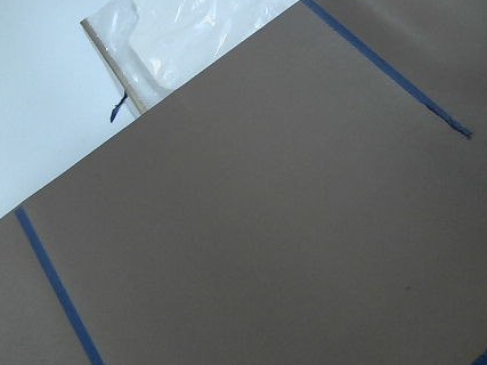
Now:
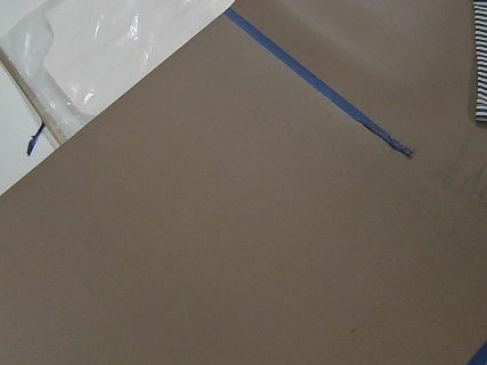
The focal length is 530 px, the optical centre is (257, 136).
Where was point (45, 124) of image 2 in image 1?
[127, 95]
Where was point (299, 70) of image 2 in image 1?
[368, 54]
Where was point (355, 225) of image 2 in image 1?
[414, 195]
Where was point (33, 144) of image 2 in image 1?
[116, 112]
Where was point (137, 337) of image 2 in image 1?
[211, 278]
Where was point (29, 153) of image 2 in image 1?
[111, 120]
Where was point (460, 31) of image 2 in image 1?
out of view
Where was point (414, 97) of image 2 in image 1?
[476, 84]
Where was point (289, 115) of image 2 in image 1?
[357, 94]
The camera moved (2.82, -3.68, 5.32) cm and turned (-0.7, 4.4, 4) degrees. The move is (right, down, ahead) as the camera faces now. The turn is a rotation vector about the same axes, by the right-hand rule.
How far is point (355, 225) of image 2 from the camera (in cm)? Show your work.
Match in image 1: (414, 195)
Lens distortion: small
With the camera's turn undone = (414, 195) rotated by (0.7, -4.4, -4) degrees = (374, 178)
Shift in y = 178 - 225 = -47 px
Pixels from centre = 178 - 136 = 42 px
Depth = (focal length * move down - pixels from centre * move ahead) / shift = (530 * (-3.68) - 42 * 5.32) / (-47) = (-1950.4 - 223.44) / (-47) = -2173.84 / (-47) = 46.3 cm
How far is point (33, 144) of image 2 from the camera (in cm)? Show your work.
Match in image 1: (116, 112)
Lens distortion: small
With the camera's turn undone = (116, 112) rotated by (0.7, -4.4, -4) degrees = (70, 116)
Shift in x = 70 - 33 = 37 px
Pixels from centre = 70 - 257 = -187 px
Depth = (focal length * move right - pixels from centre * move ahead) / shift = (530 * 2.82 - (-187) * 5.32) / 37 = (1494.6 - (-994.84)) / 37 = 2489.44 / 37 = 67.3 cm
